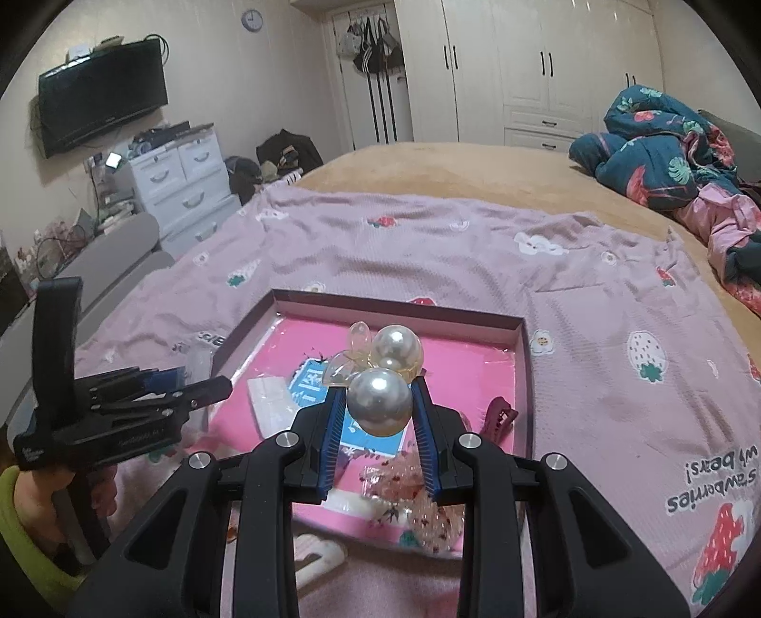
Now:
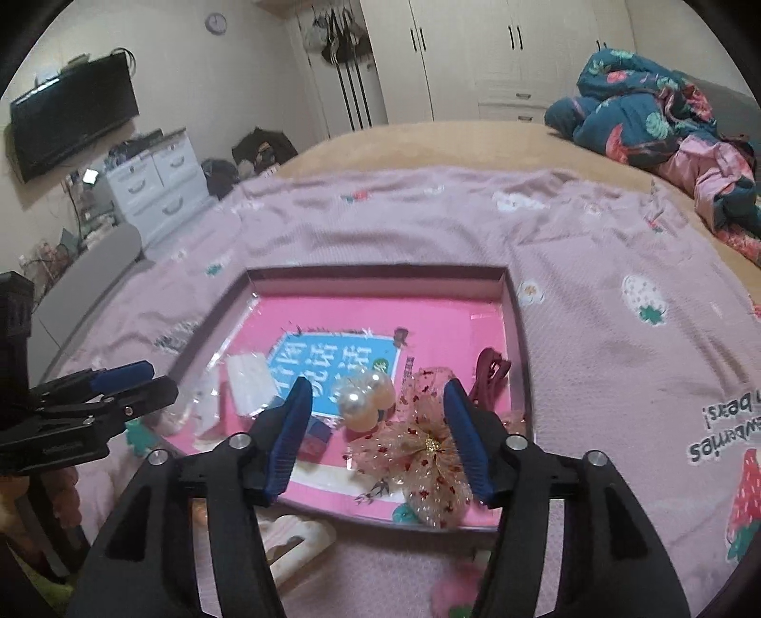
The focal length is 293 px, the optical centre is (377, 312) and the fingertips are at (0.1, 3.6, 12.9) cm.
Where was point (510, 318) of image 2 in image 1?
[521, 368]
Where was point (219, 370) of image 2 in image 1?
[241, 389]
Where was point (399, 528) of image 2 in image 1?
[403, 551]
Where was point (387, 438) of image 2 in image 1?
[401, 467]
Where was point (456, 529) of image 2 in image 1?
[449, 555]
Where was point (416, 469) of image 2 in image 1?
[422, 499]
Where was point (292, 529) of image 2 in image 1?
[310, 546]
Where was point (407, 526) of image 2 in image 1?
[409, 550]
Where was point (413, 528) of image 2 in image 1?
[414, 551]
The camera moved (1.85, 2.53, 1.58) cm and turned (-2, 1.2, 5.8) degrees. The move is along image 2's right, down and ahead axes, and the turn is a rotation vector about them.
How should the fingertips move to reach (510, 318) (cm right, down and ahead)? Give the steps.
Same point in image 1: (521, 368)
Lens distortion: too large to triangulate
Depth ≈ 24.0 cm
Right of the camera ≈ 11.7 cm
Down from the camera ≈ 0.5 cm
Offset = (right, down, depth) - fingertips = (11.7, 0.5, 24.0) - (0.1, 3.6, 12.9) = (11.6, -3.1, 11.1) cm
Would the fingertips close on that exact spot? no
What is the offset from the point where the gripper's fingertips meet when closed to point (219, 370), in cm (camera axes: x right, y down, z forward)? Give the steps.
Same point in image 1: (241, 389)
Lens distortion: too large to triangulate
Depth ≈ 24.6 cm
Right of the camera ≈ -15.1 cm
Down from the camera ≈ 5.5 cm
Offset = (right, down, depth) - fingertips = (-15.1, 5.5, 24.6) - (0.1, 3.6, 12.9) = (-15.2, 1.9, 11.7) cm
Would the fingertips close on that exact spot? no
